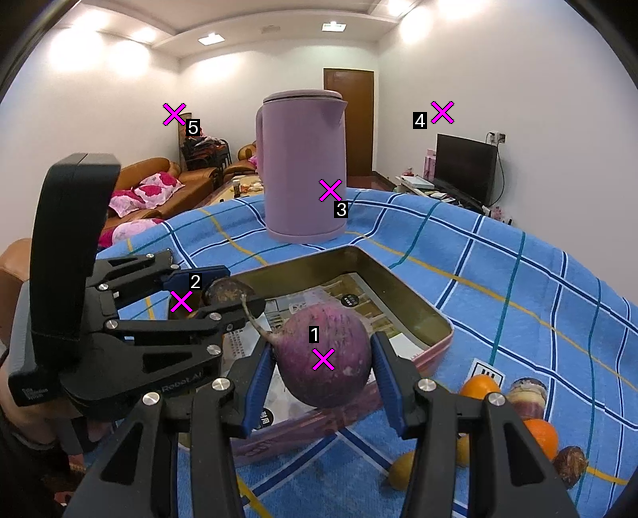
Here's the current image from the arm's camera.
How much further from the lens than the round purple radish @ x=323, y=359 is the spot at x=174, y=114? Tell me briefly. Approximately 2937 mm.
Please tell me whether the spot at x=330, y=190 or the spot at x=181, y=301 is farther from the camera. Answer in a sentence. The more distant is the spot at x=330, y=190.
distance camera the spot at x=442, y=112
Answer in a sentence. The depth is 1797 mm.
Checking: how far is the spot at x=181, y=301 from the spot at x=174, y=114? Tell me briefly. About 4703 mm.
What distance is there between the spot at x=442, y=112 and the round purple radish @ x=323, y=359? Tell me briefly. Straight line: 2631 mm.
